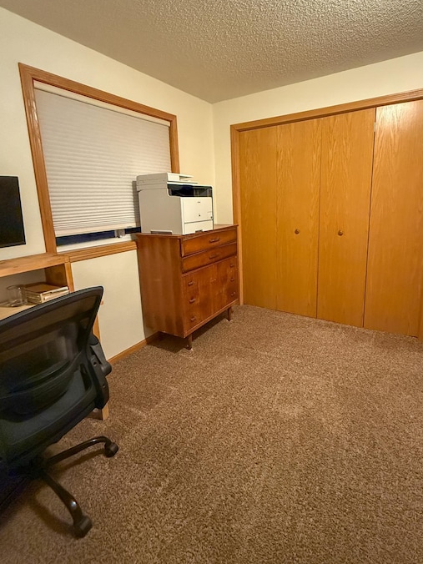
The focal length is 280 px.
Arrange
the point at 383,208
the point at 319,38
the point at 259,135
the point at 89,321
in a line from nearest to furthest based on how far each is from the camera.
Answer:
the point at 89,321
the point at 319,38
the point at 383,208
the point at 259,135

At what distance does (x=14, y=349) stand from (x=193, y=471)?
1.00 m

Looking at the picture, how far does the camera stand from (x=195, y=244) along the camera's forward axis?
7.67 feet

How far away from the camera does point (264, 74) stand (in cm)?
228

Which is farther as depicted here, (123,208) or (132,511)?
(123,208)

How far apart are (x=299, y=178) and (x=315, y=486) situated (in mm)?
2404

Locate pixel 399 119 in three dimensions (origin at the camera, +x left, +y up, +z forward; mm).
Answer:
(-1564, 1356, 2103)

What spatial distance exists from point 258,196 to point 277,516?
8.48 feet

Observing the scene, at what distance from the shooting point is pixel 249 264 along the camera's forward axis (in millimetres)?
3273

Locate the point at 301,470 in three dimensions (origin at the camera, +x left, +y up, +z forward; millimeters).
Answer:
(-444, -898, 1434)

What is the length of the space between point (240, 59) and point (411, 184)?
1738 millimetres

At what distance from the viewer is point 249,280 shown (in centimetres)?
335

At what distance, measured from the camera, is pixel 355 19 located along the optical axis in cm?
154

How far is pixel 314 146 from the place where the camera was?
8.22 feet

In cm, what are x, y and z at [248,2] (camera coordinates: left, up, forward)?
(-21, 157, 140)

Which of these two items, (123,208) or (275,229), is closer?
(123,208)

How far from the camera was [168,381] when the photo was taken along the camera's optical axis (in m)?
2.17

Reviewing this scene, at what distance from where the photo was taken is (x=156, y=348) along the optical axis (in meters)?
2.65

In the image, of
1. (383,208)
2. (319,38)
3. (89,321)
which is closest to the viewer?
(89,321)

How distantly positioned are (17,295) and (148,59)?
193 cm

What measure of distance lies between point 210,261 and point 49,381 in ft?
5.35

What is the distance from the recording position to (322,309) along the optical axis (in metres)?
2.91

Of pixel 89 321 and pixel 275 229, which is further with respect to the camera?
pixel 275 229
